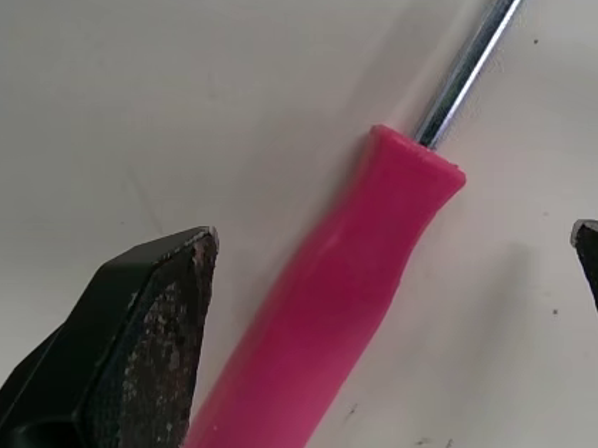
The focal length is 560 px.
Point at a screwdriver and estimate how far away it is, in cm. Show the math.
Position in the image: (318, 386)
Opposite edges: (362, 163), (437, 210)
Apparent size = sqrt((437 - 362)**2 + (210 - 163)**2) = 89 px
Actual size ~ 1.7 cm
Depth = focal length * actual size / apparent size = 560 * 1.7 / 89 = 10.7 cm
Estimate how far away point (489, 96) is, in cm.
10.8
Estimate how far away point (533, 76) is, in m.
0.108
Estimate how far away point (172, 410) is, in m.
0.077
